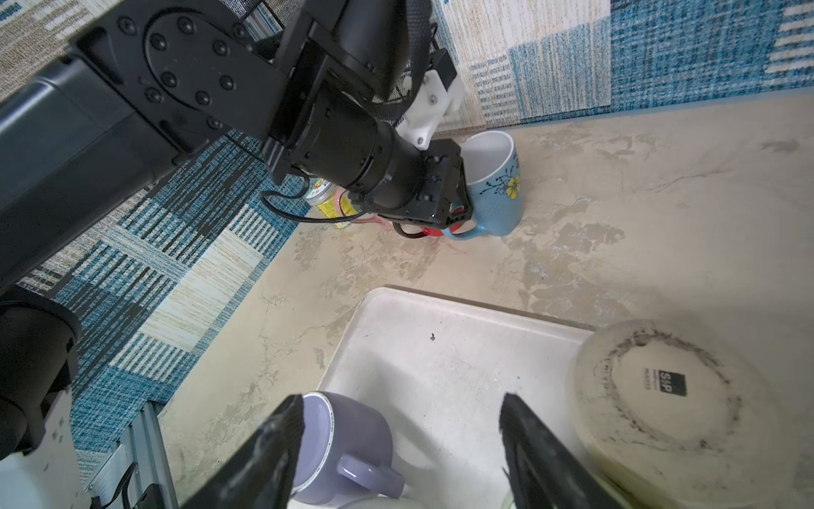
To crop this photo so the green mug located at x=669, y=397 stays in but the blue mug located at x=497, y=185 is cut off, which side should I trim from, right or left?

left

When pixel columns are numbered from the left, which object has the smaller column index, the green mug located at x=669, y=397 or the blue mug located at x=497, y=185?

the blue mug

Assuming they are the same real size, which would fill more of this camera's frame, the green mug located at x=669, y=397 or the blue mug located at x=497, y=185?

the green mug

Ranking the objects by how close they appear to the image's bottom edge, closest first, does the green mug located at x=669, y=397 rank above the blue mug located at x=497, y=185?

yes

